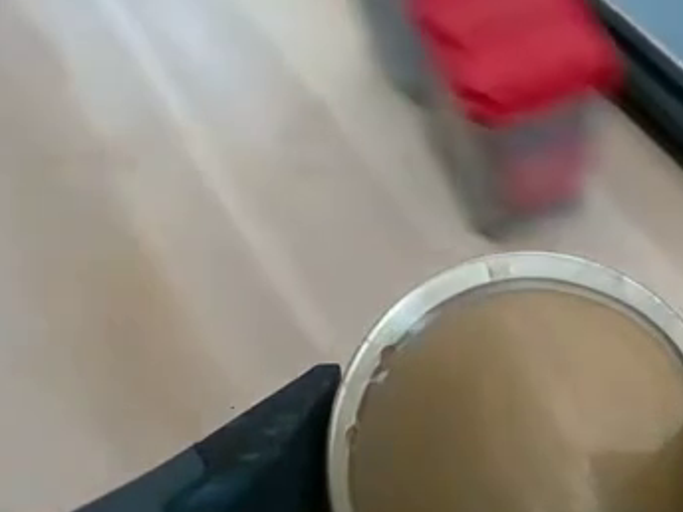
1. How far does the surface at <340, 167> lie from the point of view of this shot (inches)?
11 inches
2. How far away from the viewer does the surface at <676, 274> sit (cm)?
23 centimeters
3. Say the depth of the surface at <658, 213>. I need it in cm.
24 centimeters
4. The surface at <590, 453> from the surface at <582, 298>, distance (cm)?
2 centimeters
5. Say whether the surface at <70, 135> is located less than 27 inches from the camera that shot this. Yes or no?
yes
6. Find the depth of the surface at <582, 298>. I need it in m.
0.09 meters
